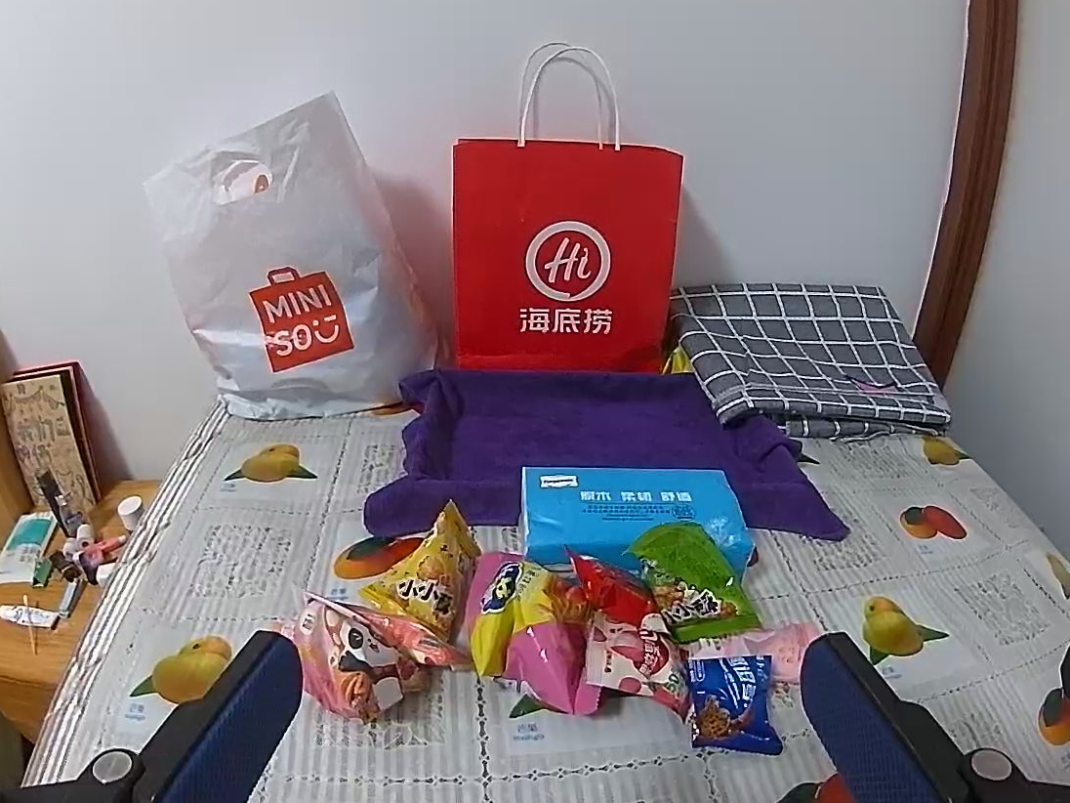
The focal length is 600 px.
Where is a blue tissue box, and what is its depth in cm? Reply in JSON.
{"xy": [593, 512], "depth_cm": 39.7}
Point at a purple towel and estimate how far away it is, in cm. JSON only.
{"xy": [484, 424], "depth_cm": 59.1}
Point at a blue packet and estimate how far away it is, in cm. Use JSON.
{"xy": [728, 715], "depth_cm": 31.0}
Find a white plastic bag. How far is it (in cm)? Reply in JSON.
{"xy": [295, 287], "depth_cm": 51.3}
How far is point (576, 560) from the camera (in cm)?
36.5
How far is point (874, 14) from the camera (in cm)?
51.6
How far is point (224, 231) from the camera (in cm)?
45.8
